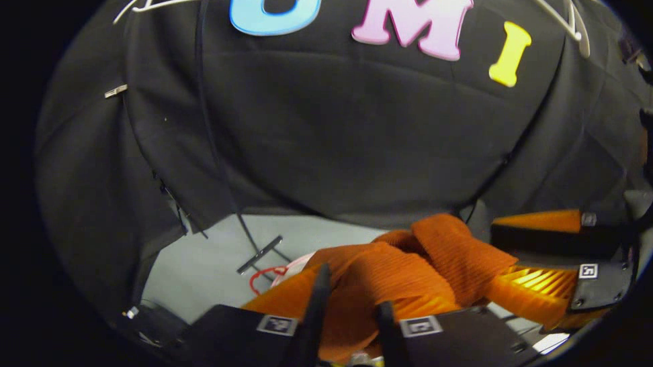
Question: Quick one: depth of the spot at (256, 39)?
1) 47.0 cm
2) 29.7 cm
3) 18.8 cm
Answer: 1

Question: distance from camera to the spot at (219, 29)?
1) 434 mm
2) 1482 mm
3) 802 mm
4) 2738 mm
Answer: 1

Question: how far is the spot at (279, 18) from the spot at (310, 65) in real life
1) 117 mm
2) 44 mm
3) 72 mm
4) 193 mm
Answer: 4

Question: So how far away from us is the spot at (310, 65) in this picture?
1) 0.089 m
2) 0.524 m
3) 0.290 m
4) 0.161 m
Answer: 2

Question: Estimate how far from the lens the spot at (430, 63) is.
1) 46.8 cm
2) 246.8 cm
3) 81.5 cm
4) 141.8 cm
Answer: 1

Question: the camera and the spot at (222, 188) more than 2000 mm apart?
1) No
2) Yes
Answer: 1

